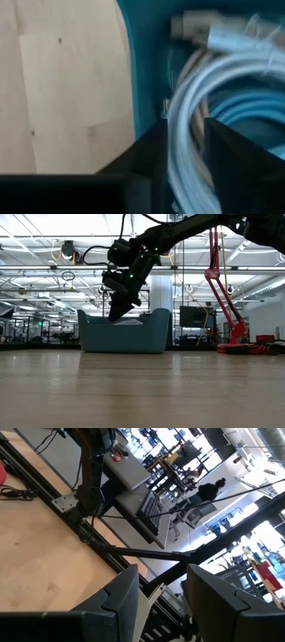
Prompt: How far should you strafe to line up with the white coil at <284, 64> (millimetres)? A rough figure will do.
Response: Right: 70 mm.

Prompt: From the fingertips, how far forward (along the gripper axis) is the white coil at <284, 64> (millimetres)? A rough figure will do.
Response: 52 mm.

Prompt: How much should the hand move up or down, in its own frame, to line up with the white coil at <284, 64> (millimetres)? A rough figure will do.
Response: Up: 17 mm.

